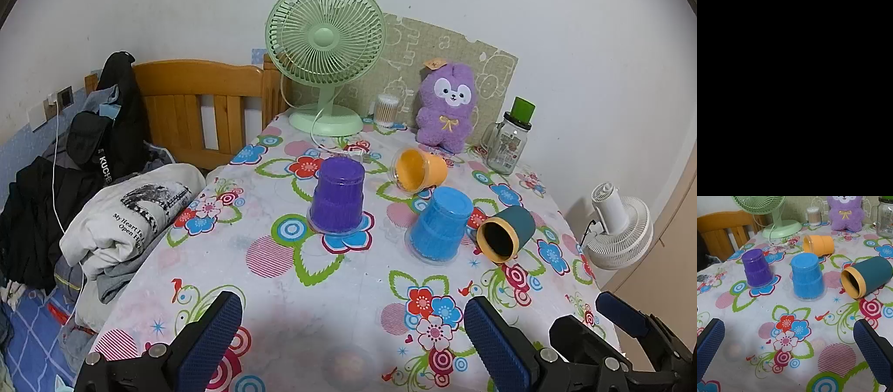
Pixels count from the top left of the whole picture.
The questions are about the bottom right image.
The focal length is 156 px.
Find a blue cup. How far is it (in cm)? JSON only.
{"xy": [807, 278], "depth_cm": 28.8}
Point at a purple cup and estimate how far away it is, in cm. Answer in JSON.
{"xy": [756, 268], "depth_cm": 35.5}
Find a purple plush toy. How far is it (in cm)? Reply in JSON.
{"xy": [845, 204], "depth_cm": 49.5}
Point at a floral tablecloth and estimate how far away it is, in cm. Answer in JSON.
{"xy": [815, 343], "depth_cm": 23.9}
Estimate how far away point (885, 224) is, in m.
0.434
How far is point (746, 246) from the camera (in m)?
0.603
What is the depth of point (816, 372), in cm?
19.7
